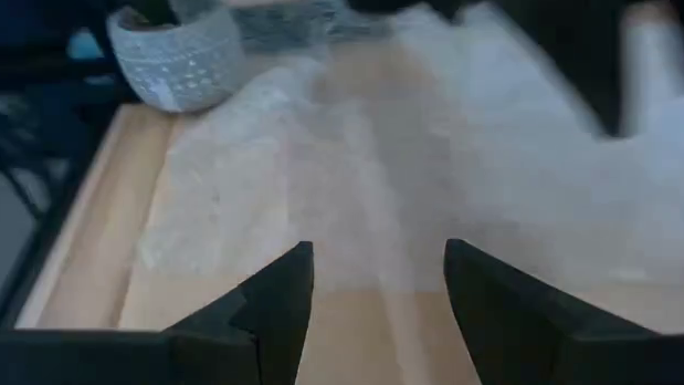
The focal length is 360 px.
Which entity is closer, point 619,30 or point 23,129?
point 619,30

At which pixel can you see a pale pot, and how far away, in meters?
(179, 63), 0.257 meters

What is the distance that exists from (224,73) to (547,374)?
0.901ft

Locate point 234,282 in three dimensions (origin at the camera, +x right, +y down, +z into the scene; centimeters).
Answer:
(-5.5, 4.6, 18.2)

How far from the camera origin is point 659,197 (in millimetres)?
196

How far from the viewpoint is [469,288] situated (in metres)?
0.088

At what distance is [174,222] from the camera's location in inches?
8.38

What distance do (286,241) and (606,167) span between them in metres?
0.197

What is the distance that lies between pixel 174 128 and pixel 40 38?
0.706 ft

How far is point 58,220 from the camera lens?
0.728 ft

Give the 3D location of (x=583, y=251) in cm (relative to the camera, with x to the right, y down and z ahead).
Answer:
(12.2, 3.0, 17.7)

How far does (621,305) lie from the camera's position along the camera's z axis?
15.7 cm

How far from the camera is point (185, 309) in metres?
0.174

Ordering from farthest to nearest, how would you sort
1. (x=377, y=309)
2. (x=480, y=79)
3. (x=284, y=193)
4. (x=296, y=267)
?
(x=480, y=79) → (x=284, y=193) → (x=377, y=309) → (x=296, y=267)

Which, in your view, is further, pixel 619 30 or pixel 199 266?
pixel 199 266

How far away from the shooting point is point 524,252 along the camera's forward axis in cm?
18.0

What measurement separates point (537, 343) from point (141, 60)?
291 mm

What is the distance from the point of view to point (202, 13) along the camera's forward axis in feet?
0.834

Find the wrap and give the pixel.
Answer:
[355,157]
